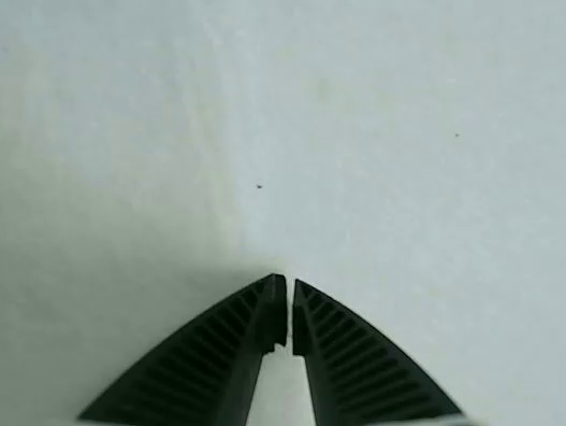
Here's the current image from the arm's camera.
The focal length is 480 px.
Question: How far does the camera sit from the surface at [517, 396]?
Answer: 14.4 centimeters.

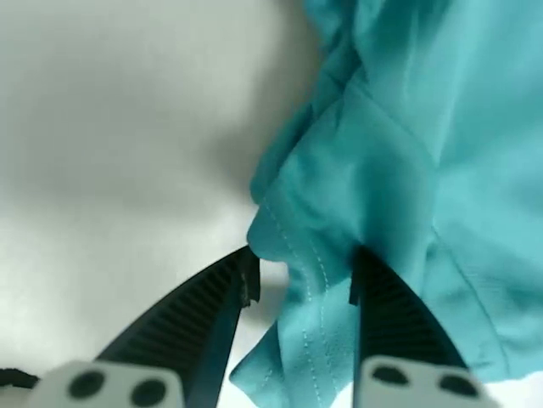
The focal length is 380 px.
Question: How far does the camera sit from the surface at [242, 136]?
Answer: 12.6 centimeters.

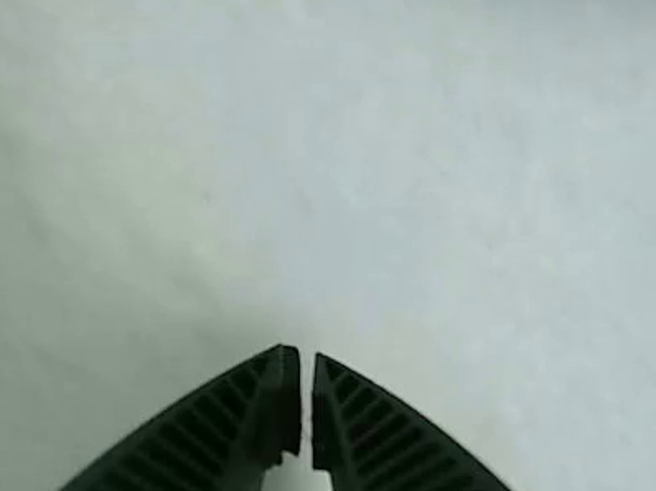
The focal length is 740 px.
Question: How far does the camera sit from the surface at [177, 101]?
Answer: 14.5 centimeters.

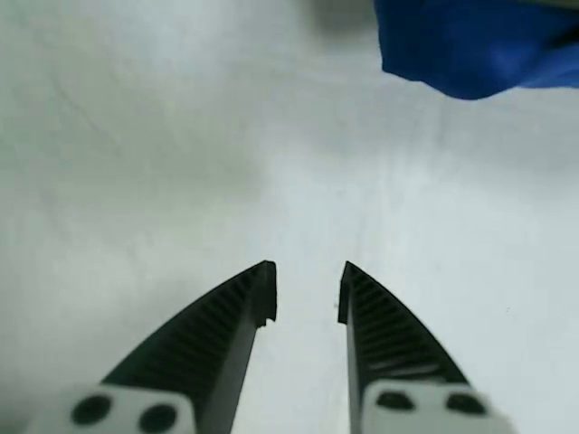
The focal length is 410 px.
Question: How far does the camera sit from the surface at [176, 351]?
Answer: 9.1 centimeters.

